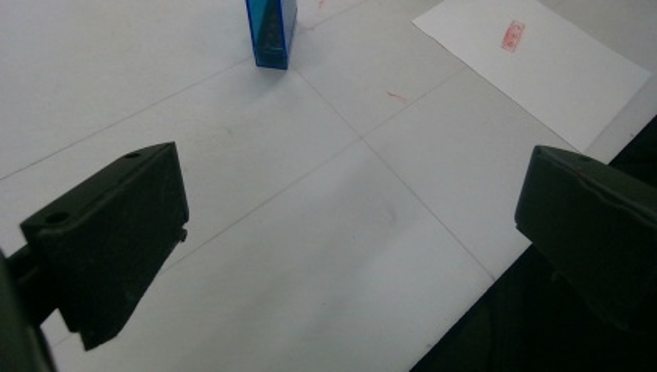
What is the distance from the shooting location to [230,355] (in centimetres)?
14.7

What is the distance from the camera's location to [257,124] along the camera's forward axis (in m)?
0.201

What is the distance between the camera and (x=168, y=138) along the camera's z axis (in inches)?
7.51

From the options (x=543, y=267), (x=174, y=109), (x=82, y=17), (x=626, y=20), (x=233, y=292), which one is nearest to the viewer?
(x=233, y=292)

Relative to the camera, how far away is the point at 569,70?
0.244 m

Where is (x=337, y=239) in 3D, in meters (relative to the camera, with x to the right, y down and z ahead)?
(0.004, 0.028, 0.174)

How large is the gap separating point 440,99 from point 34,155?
23.9 cm

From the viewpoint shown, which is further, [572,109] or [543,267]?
[572,109]

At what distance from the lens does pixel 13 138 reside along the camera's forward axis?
181 millimetres

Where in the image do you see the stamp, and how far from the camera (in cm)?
(271, 31), 19.5 cm

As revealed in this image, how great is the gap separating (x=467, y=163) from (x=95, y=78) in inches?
9.14

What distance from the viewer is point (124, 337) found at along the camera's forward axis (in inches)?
5.73

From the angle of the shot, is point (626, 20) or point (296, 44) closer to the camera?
point (296, 44)

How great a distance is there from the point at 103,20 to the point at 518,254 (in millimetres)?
298

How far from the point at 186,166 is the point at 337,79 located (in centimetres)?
10.8

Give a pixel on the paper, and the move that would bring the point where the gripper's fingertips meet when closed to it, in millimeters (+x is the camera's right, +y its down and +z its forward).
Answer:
(533, 64), offset (145, -84, 136)

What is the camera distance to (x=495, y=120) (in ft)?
0.715

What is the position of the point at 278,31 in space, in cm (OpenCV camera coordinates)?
(-2.9, -9.0, 19.5)

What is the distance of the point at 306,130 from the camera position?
0.660 feet
